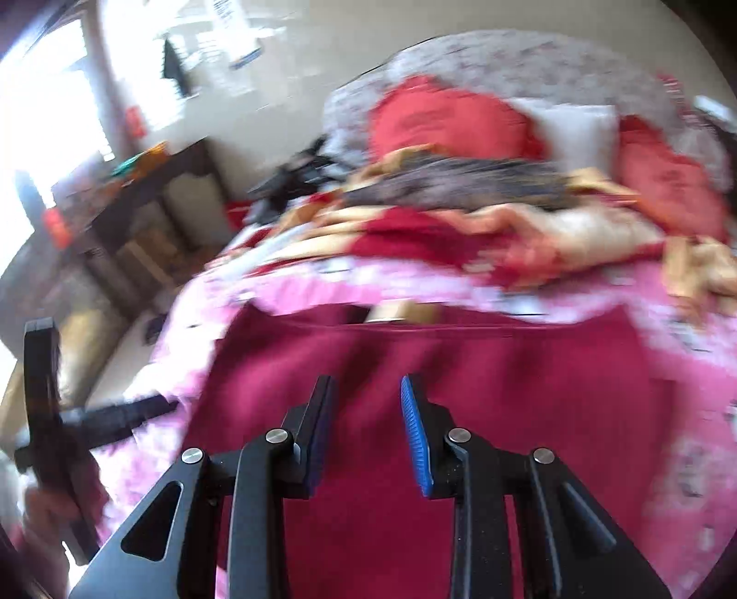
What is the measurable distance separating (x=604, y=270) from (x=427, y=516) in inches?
10.58

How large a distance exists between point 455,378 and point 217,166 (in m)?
1.77

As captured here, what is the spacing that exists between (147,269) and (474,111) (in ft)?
4.58

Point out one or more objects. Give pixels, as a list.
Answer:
- pink blanket (691,350)

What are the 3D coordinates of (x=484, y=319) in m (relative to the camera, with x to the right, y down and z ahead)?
(0.084, 0.007, 0.195)

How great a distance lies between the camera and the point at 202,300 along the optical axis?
13.77 inches

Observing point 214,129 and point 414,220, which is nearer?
point 414,220

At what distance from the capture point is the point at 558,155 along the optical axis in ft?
1.34

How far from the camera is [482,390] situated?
15.3 centimetres

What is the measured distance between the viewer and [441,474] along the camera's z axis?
0.212 feet

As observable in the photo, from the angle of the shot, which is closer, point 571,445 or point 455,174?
point 571,445

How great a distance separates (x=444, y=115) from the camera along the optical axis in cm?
46.3

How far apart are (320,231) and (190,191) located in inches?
70.08

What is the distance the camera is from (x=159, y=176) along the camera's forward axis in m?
1.01

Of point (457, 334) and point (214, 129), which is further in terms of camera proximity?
point (214, 129)

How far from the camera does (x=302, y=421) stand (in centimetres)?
8.3

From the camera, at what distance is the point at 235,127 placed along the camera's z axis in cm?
114.1

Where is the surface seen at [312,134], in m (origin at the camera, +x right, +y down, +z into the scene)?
(-0.255, -0.795, 1.092)
